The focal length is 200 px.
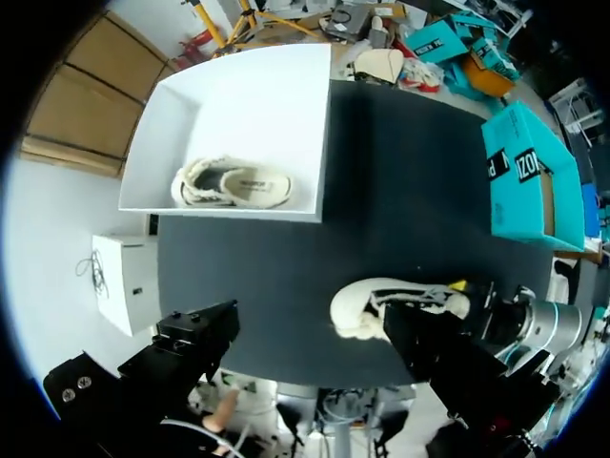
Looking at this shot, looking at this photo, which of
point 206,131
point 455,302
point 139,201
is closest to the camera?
point 455,302

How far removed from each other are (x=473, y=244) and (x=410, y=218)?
6.60 inches

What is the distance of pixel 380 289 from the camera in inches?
12.10

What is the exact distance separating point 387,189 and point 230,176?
273mm

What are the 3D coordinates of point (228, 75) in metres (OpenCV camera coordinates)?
(-0.169, -0.325, 0.292)

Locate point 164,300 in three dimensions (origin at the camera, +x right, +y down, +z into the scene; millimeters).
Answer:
(-369, 165, 390)

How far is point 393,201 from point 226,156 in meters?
0.30

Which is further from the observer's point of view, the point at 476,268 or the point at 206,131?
the point at 206,131

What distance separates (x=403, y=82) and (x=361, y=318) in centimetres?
149.2

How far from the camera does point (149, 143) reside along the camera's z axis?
29.3cm

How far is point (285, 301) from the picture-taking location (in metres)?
0.36

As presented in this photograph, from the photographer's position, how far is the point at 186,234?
380mm

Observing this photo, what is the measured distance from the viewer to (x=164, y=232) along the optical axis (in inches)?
15.25

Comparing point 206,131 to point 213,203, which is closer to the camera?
point 213,203

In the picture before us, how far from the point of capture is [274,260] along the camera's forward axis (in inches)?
14.23

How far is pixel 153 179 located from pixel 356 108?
462mm

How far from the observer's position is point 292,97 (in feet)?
1.18

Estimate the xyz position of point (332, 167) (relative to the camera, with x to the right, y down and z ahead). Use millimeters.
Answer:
(39, -122, 352)

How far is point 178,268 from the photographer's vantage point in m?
0.38

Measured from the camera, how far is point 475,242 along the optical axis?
0.32 metres

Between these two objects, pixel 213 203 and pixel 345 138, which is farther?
pixel 345 138

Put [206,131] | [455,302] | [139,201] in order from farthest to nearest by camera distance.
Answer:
[206,131] > [139,201] > [455,302]

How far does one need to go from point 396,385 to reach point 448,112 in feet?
2.13
